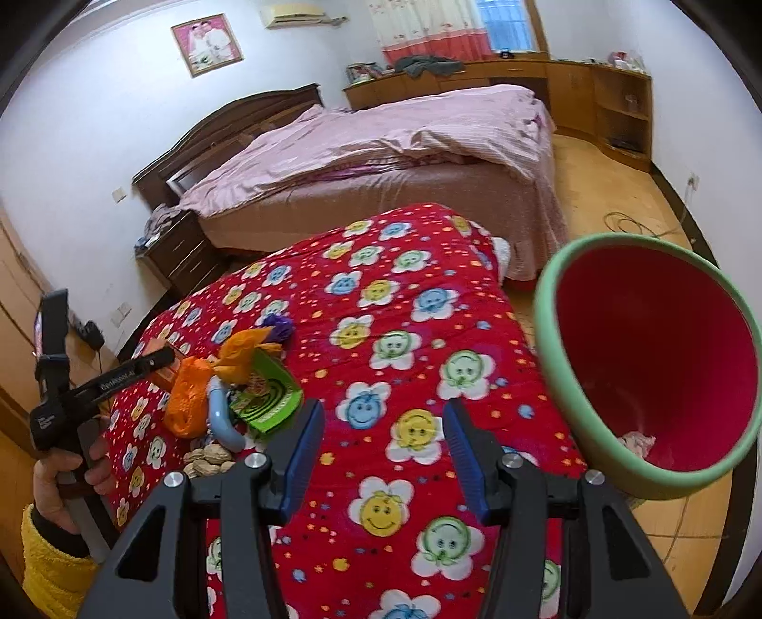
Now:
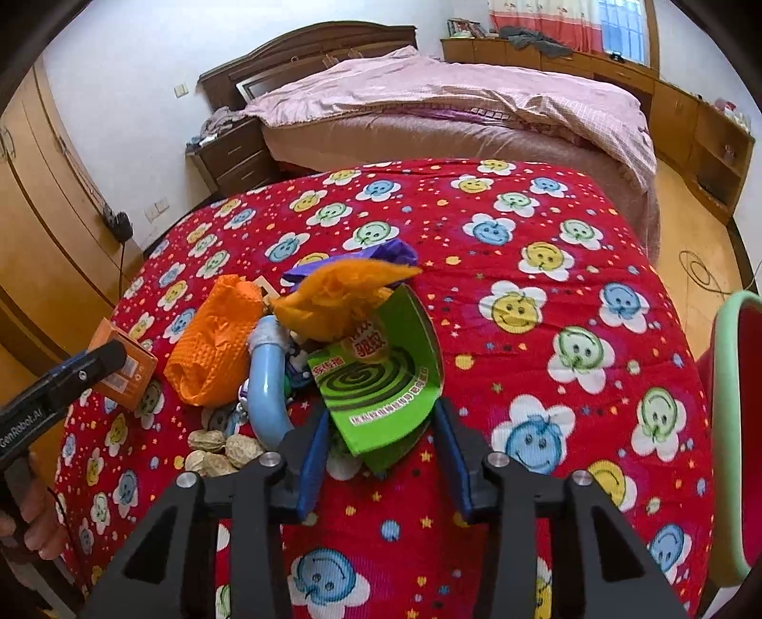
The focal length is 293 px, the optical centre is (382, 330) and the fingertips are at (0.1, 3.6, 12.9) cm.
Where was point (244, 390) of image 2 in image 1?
[208, 419]
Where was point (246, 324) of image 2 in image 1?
[204, 382]
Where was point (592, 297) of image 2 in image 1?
[407, 307]
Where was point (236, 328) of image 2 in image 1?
[199, 386]
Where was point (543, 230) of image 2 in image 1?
[381, 270]
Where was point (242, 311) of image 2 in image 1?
[200, 376]
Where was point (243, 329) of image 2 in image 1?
[202, 386]
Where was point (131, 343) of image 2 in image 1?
[134, 420]
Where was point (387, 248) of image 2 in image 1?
[268, 320]
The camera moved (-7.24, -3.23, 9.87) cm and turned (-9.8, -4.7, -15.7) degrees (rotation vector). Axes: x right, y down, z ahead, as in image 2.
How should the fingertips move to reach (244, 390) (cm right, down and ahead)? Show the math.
In image 1: (208, 419)
Lens distortion: too large to triangulate
Depth ≈ 13.6 cm
Right of the camera ≈ -7.0 cm
Down from the camera ≈ 3.1 cm
Offset = (right, down, depth) − fingertips = (-7.0, 3.1, 13.6) − (0.1, 3.6, 12.9) = (-7.1, -0.5, 0.7) cm
Between the fingers? no
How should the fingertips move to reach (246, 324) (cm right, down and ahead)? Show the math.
In image 1: (204, 382)
Lens distortion: significant, but it mostly cancels in the depth
With the camera's turn undone = (204, 382) rotated by (9.8, 4.7, 15.7) degrees = (235, 286)
Shift in y = 286 − 324 = -38 px
Pixels from centre = 286 − 330 = -44 px
Depth = (focal length × move down − pixels from centre × move ahead) / shift = (293 × (-3.23) − (-44) × 9.87) / (-38) = (-946.39 − (-434.28)) / (-38) = -512.11 / (-38) = 13.5 cm
Right of the camera ≈ -6.8 cm
Down from the camera ≈ -0.3 cm
Offset = (right, down, depth) − fingertips = (-6.8, -0.3, 13.5) − (0.1, 3.6, 12.9) = (-6.9, -3.9, 0.6) cm
Between the fingers? no
